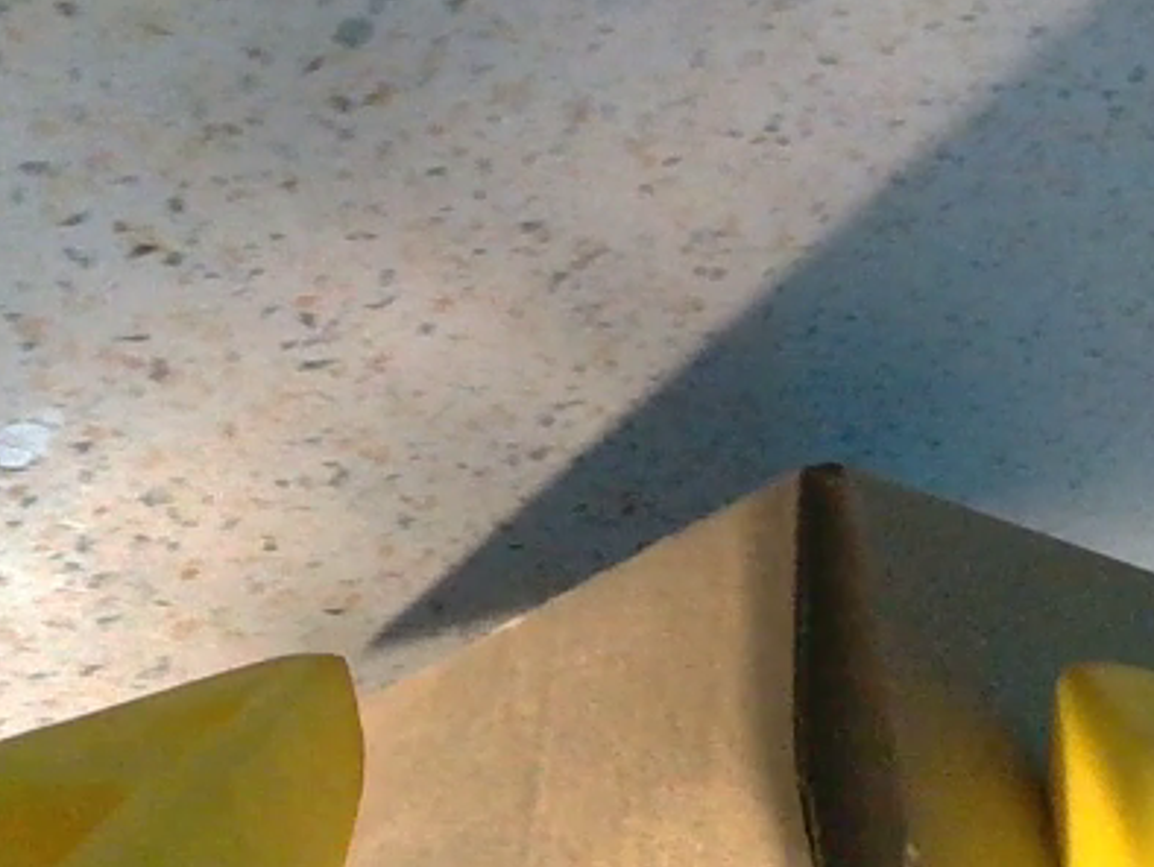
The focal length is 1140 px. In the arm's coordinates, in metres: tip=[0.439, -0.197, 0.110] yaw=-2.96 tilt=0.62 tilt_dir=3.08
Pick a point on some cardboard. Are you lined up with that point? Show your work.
Cardboard: pixel (707, 780)
Where the gripper would land, going straight down: (311, 223)
Offset right in the picture ≈ 0.002 m
Offset up in the picture ≈ -0.015 m
Picture right, in the arm's axes = (cos(yaw), sin(yaw)) = (cos(-2.96), sin(-2.96)) = (-0.984, -0.181)
Picture up, in the arm's axes = (-sin(yaw), cos(yaw)) = (0.181, -0.984)
Move = offset right * picture right + offset up * picture up = 0.002 * (-0.984, -0.181) + (-0.015) * (0.181, -0.984) = (-0.005, 0.014) m
Goal = tip + move = (0.439, -0.197) + (-0.005, 0.014) = (0.434, -0.183) m
Length of the move = sqrt((-0.005)^2 + 0.014^2) = 0.015 m
Lined up (within 0.02 m)? 0.015 < 0.02, so yes
